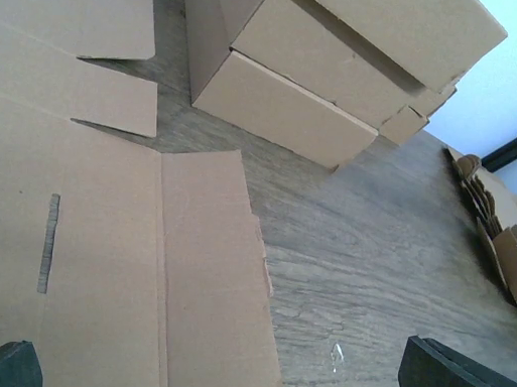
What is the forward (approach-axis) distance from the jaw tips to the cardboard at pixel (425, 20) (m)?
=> 0.241
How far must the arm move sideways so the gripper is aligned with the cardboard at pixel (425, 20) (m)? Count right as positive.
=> 0.148
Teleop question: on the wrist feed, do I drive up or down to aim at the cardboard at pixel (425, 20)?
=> up
